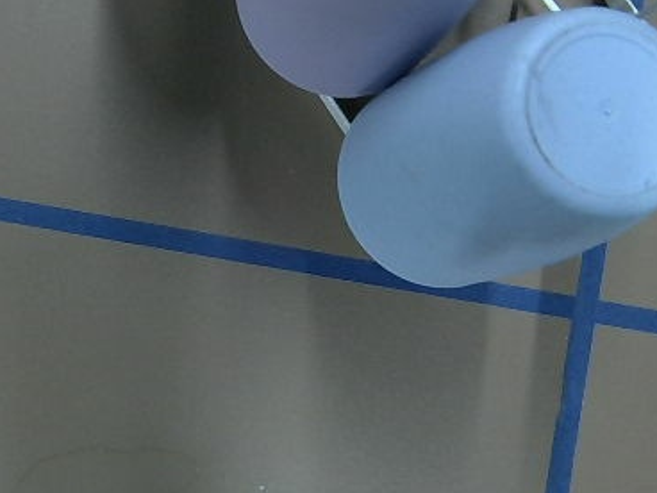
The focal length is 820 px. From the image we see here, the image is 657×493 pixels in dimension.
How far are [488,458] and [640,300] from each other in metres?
0.094

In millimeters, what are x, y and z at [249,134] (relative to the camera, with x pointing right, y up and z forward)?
(-34, 48, 352)

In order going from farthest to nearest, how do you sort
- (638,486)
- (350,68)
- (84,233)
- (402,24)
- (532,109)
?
(638,486)
(84,233)
(350,68)
(402,24)
(532,109)

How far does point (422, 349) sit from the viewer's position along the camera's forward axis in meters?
0.360

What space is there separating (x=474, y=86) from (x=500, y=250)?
0.048 metres

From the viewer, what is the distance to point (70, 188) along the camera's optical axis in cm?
34.3

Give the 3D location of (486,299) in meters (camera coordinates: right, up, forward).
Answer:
(0.067, -0.022, 0.363)

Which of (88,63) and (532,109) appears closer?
(532,109)

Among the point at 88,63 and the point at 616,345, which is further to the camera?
the point at 616,345

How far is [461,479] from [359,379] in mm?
60

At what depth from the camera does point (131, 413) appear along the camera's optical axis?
0.345m

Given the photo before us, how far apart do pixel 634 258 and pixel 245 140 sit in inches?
6.90

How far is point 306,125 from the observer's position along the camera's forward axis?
0.355 m

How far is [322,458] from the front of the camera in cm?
35.4

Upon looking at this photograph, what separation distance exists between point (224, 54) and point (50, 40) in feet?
0.247

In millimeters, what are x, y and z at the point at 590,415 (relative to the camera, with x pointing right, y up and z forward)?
(111, -72, 368)

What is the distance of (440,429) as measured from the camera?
0.360 meters

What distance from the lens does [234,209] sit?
35.1 centimetres

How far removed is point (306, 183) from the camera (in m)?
0.355

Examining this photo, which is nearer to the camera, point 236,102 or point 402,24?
point 402,24

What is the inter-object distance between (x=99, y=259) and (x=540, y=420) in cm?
20.0

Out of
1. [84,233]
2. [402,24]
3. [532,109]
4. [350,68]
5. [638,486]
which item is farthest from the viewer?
[638,486]

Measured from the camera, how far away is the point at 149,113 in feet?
1.140
